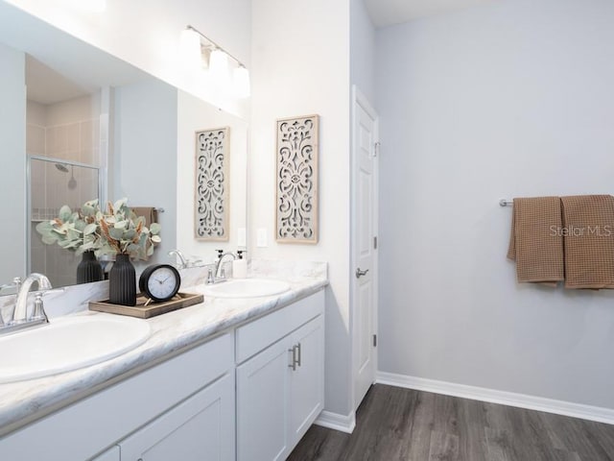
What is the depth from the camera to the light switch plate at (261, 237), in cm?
226.6
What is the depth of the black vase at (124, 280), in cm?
130.4
